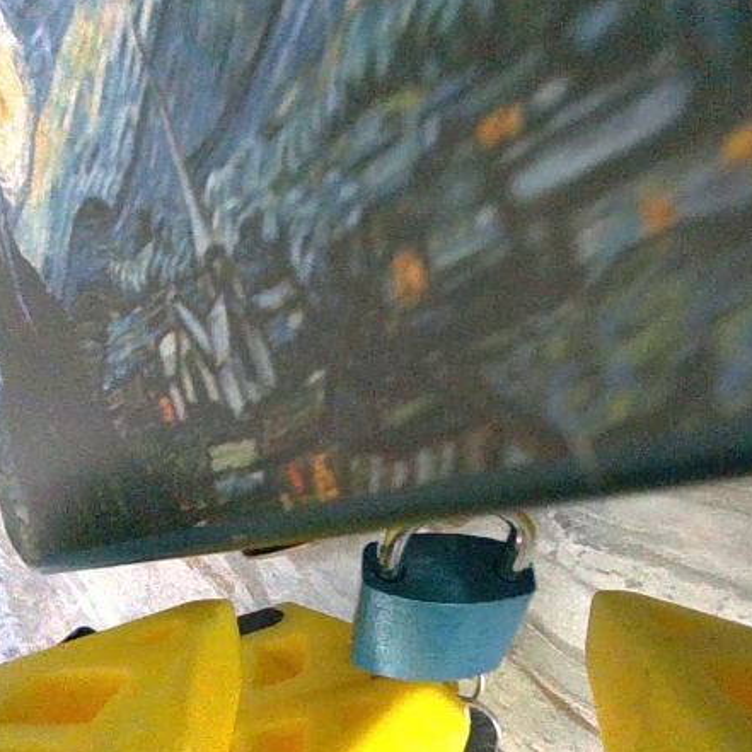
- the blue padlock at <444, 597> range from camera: 100mm
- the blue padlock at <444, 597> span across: 27mm
